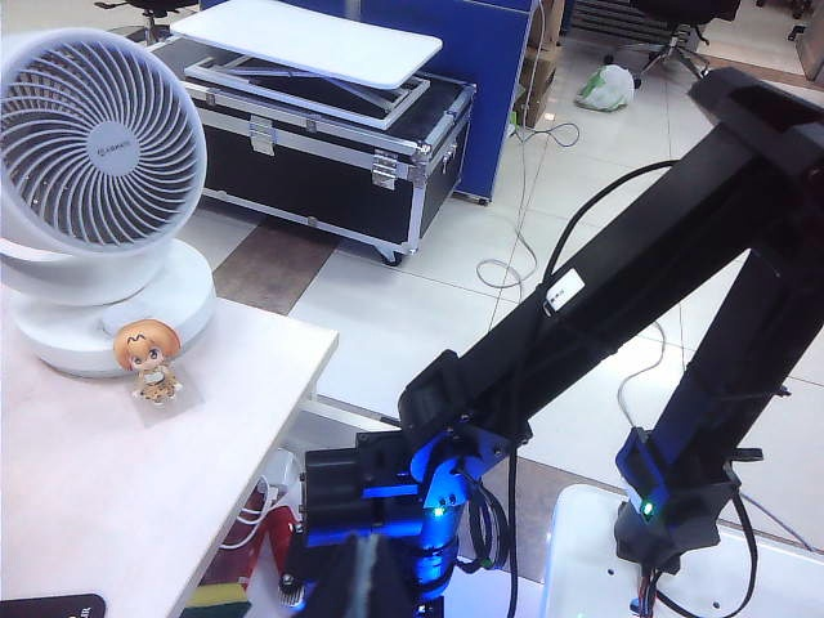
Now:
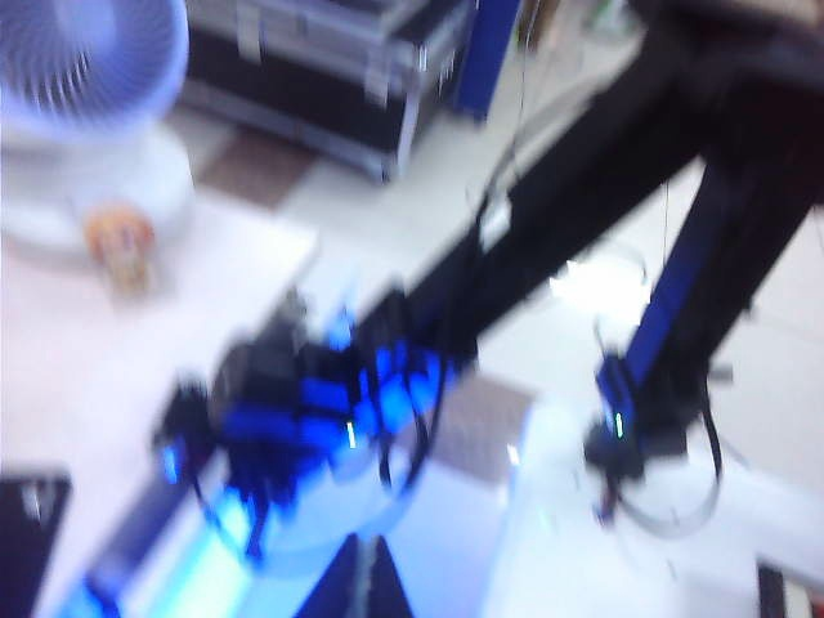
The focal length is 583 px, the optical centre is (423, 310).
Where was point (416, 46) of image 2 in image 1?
[419, 138]
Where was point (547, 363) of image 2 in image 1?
[574, 434]
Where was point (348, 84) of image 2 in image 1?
[356, 175]
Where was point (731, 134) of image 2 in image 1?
moved
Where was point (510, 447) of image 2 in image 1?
[544, 526]
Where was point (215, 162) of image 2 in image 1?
[234, 258]
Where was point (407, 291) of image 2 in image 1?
moved
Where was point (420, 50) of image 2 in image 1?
[423, 141]
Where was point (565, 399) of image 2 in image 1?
[596, 471]
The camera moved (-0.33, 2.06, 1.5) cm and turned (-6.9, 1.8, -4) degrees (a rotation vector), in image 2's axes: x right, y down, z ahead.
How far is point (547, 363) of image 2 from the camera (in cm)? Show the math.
In image 1: (574, 434)
Lens distortion: small
Corrected for the turn = (574, 434) rotated by (6.9, -1.8, 4) degrees = (546, 371)
Shift in y = 371 - 363 = 8 px, too small to triangulate
Depth ≈ 157.4 cm
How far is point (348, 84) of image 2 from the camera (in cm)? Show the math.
In image 1: (356, 175)
Lens distortion: small
Corrected for the turn = (356, 175) rotated by (6.9, -1.8, 4) degrees = (347, 93)
Shift in y = 93 - 84 = 9 px, too small to triangulate
Depth ≈ 168.9 cm
